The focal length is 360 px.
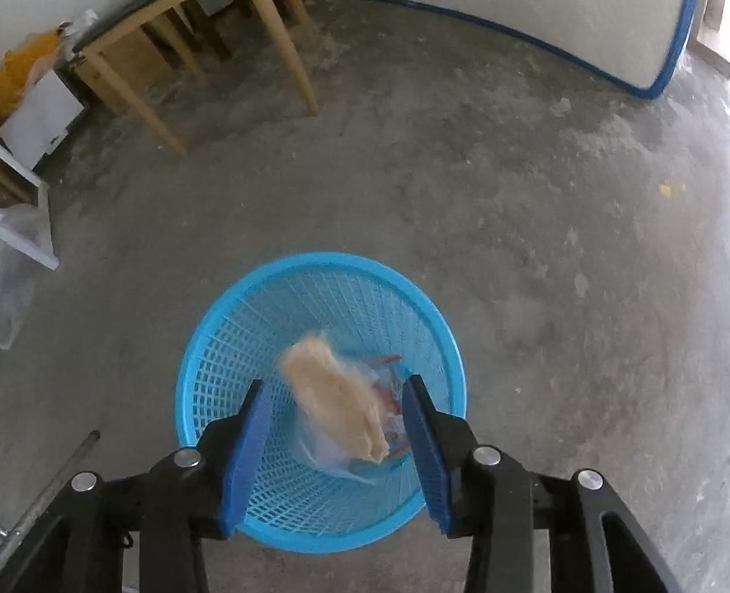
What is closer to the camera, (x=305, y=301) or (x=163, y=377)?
(x=305, y=301)

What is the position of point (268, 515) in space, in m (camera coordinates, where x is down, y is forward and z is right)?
(0.184, 0.256, -0.077)

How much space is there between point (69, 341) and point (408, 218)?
794mm

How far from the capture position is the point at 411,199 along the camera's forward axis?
0.572 metres

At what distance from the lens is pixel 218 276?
597 millimetres

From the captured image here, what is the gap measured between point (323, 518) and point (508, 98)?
29.86 inches

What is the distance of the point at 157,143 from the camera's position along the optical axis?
83.1 centimetres

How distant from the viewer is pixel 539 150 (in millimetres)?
556

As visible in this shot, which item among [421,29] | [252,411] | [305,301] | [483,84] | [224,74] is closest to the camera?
[252,411]

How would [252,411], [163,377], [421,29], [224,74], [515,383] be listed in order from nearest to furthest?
[252,411]
[515,383]
[163,377]
[421,29]
[224,74]

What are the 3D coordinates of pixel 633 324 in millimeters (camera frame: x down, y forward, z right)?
(38, 419, 390)

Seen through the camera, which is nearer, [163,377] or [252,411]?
[252,411]

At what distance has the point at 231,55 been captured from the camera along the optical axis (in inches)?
36.95

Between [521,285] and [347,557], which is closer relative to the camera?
[347,557]

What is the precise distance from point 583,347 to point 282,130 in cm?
69.4

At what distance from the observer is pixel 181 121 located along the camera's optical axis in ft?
2.759

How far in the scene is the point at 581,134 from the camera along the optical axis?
0.550m

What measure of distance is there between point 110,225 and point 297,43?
735 mm

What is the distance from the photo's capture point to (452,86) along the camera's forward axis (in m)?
0.660

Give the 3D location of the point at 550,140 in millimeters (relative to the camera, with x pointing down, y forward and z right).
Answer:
(-282, 559, 344)

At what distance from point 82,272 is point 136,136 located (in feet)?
1.586

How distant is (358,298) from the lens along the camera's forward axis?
13.12 inches

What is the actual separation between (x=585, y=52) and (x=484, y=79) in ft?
0.975
